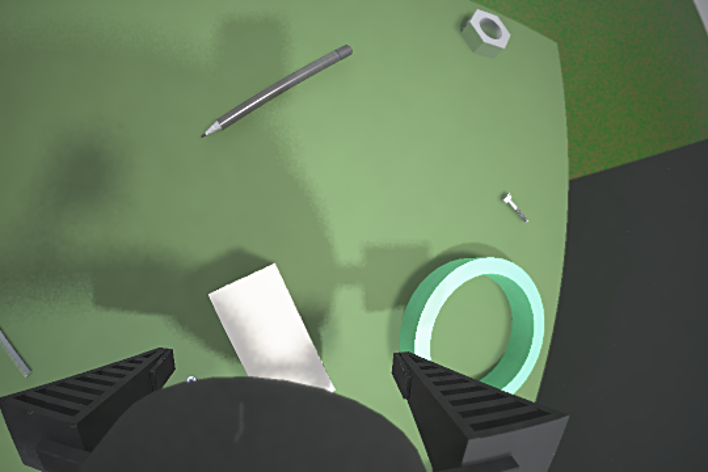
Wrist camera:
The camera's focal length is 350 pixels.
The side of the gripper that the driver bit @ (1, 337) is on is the left.
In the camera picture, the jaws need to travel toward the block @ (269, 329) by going up.
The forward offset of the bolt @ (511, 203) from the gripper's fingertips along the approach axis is 7.3 cm.
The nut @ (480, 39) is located 24.6 cm from the end effector's fingertips.
